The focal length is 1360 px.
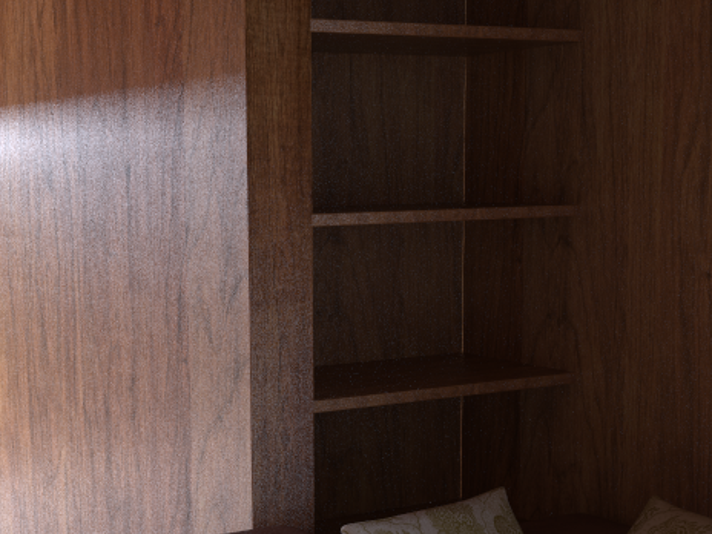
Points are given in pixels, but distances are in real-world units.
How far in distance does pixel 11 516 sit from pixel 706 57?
2402 millimetres

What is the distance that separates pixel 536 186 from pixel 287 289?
792mm

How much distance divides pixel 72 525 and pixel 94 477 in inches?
9.2

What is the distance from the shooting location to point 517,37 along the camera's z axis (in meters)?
2.99

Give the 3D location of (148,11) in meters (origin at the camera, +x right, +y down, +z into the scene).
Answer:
(-0.45, -0.55, 2.99)

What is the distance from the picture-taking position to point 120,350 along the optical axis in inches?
127

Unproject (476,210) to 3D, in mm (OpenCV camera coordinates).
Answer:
(254, -117, 2956)

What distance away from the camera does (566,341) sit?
316 centimetres

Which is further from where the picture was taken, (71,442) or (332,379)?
(71,442)

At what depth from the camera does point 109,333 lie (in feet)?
10.7

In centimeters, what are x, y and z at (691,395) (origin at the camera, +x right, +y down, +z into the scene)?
(68, 27, 285)

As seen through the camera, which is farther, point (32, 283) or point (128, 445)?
point (32, 283)

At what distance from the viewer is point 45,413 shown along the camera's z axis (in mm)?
3696

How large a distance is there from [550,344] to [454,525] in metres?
0.77

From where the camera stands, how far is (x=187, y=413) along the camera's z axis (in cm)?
293

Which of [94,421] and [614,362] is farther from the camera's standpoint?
[94,421]

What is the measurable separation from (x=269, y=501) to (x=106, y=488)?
0.78m

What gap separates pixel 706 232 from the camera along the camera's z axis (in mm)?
2807

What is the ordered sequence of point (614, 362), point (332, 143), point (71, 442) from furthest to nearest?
point (71, 442), point (332, 143), point (614, 362)

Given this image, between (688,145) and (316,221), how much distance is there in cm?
77

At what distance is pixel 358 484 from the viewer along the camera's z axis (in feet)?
11.0

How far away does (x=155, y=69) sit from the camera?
2.98 metres

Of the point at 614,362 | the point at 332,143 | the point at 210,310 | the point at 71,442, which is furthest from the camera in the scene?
the point at 71,442
